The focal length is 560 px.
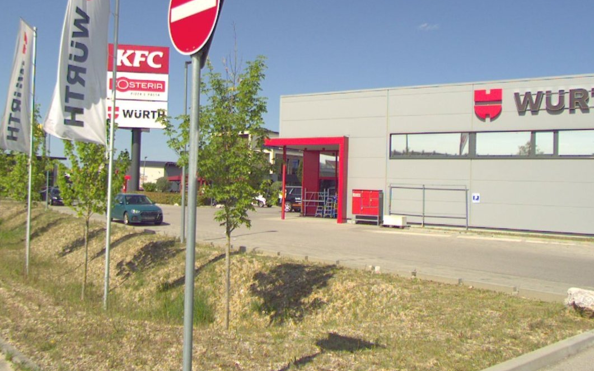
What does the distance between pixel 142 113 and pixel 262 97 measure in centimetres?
6346

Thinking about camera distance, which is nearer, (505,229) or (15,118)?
(15,118)

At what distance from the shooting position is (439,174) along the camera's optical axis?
27241mm

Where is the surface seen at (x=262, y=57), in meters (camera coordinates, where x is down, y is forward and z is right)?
(-2.27, 10.20, -0.66)

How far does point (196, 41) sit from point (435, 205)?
24803 mm

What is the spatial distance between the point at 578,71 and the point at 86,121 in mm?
21043

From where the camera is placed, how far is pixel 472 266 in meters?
14.6

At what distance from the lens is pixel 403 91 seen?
28075mm

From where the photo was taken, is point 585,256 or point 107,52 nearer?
point 585,256

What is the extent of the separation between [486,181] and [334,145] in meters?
8.61

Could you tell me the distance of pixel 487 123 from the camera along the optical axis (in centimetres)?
2630

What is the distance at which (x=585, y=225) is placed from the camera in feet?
80.6

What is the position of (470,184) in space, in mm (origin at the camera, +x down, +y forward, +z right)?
(-72, 26634, 7886)

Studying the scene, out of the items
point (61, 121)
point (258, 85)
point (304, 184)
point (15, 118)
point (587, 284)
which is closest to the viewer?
point (258, 85)

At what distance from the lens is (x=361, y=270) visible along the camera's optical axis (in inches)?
518

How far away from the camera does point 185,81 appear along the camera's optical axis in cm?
1836

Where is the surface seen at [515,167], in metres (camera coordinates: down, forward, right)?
(-0.77, 25.74, 9.54)

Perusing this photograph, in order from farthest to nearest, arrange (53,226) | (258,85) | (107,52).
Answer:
(107,52) → (53,226) → (258,85)

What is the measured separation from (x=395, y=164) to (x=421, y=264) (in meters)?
14.0

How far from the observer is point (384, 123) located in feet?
93.5

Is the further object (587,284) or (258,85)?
(587,284)

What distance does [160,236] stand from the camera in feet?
66.0

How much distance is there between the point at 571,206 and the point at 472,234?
4.52m
